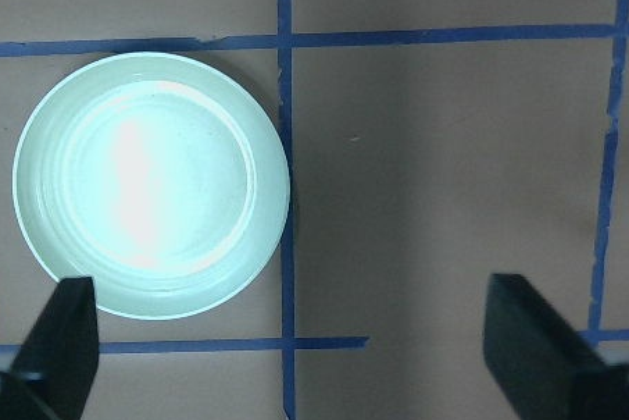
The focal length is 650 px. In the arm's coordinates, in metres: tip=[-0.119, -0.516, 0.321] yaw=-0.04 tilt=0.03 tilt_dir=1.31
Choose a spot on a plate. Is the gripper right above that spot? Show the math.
Plate: pixel (153, 180)
Where the gripper would land: (266, 116)
Error right in the image ≈ -0.084 m
Error up in the image ≈ -0.048 m
Image right, in the arm's axes = (cos(yaw), sin(yaw)) = (cos(-0.04), sin(-0.04)) = (0.999, -0.040)
Image up, in the arm's axes = (-sin(yaw), cos(yaw)) = (0.040, 0.999)
Move = error right * image right + error up * image up = -0.084 * (0.999, -0.040) + (-0.048) * (0.040, 0.999) = (-0.086, -0.045) m
Target = tip + move = (-0.119, -0.516) + (-0.086, -0.045) = (-0.205, -0.561) m
Length of the move = sqrt((-0.086)^2 + (-0.045)^2) = 0.097 m
Lined up (within 0.02 m)? 0.097 >= 0.02, so no
